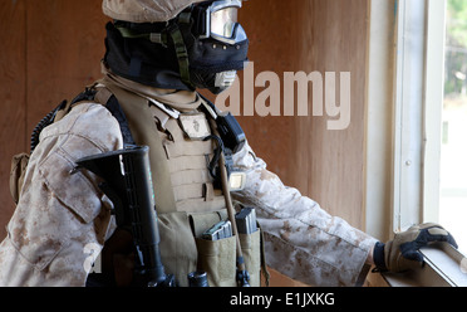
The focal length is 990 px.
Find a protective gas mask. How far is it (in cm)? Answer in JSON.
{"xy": [182, 48], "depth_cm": 193.2}
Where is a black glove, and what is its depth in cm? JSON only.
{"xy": [408, 247], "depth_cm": 191.6}
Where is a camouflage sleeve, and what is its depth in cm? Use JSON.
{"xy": [303, 230], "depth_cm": 208.6}
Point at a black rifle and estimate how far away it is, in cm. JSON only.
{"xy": [133, 208], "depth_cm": 171.6}
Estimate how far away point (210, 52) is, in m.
1.95
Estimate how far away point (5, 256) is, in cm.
171.1
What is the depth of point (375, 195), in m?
2.08
